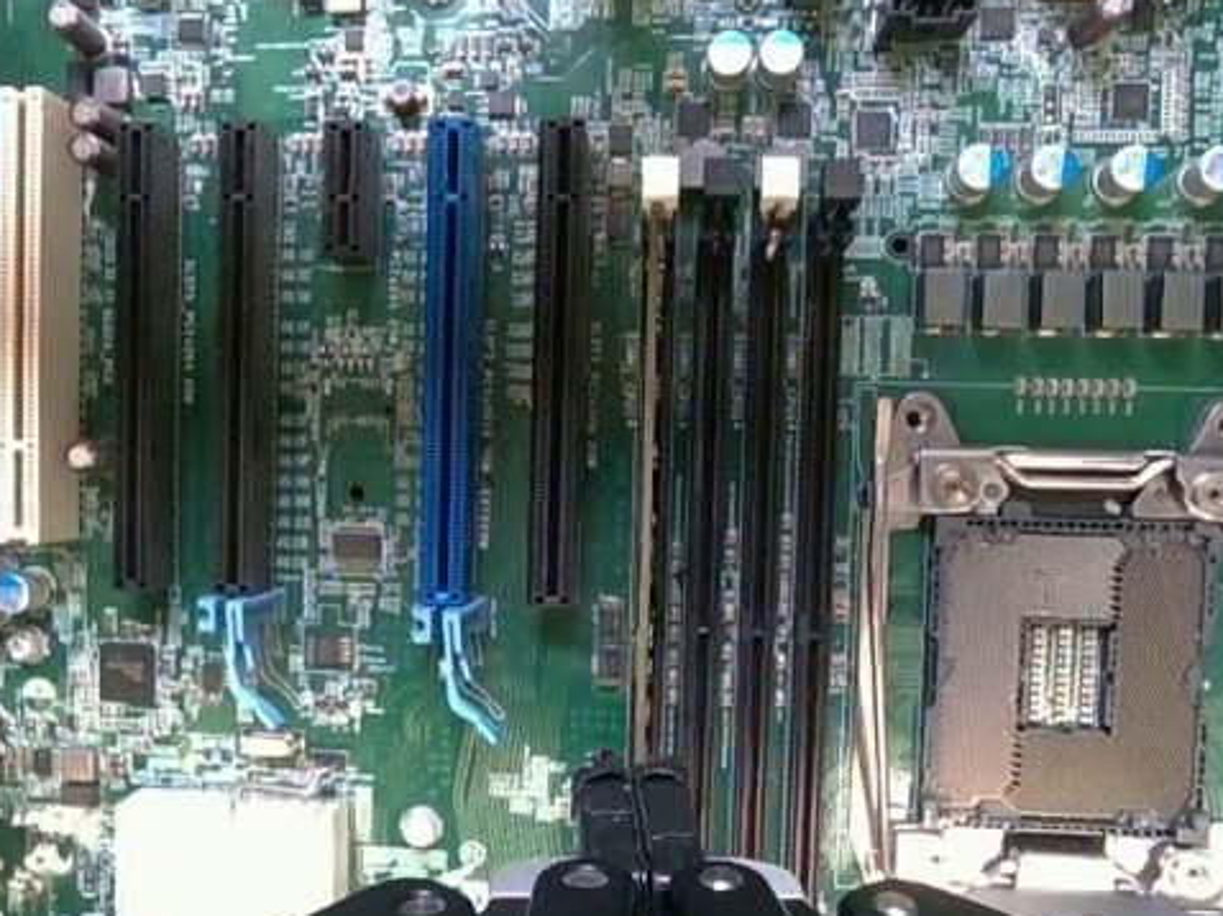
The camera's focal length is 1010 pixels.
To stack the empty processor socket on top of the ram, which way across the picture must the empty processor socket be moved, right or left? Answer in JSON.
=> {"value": "left"}
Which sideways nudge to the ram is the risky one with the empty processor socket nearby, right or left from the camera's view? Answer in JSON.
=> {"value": "right"}
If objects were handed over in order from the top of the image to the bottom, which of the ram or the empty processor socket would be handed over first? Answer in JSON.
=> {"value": "the ram"}
